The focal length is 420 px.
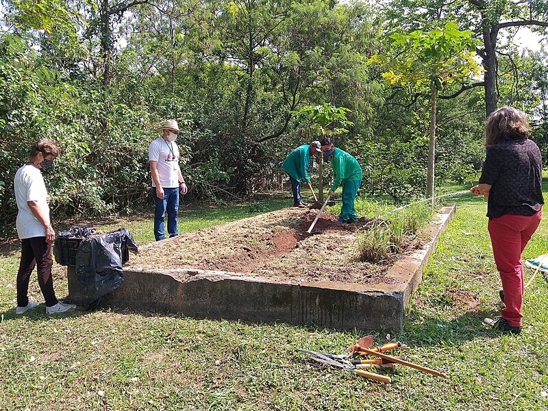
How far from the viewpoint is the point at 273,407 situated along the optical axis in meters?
2.48

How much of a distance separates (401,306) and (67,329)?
281 centimetres

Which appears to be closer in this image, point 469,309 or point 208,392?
point 208,392

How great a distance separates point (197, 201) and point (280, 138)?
3.77 metres

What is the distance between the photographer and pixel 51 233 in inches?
151

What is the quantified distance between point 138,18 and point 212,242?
47.9 ft

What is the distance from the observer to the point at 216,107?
13.3 m

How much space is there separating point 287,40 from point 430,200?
29.0ft

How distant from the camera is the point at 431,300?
12.8 feet

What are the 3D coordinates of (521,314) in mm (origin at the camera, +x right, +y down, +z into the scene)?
(1951, 861, 3297)

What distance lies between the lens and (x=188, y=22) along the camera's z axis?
13.8 meters

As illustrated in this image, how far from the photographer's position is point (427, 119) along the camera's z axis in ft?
70.6

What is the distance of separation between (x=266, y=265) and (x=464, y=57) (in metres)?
4.83

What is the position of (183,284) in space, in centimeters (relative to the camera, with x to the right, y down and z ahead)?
(-82, 72, 383)

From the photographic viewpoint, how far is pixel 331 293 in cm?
339

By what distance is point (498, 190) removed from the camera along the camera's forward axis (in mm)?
3301

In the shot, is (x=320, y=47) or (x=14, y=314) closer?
(x=14, y=314)

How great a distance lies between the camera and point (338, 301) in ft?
11.1

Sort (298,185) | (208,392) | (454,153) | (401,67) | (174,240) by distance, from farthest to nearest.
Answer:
(454,153) > (298,185) > (401,67) > (174,240) > (208,392)

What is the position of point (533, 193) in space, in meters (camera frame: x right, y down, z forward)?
(2.03, -0.09, 3.27)

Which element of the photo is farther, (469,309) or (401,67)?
(401,67)

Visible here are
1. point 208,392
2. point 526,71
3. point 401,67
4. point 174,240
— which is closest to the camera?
point 208,392

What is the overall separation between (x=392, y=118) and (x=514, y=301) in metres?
17.7
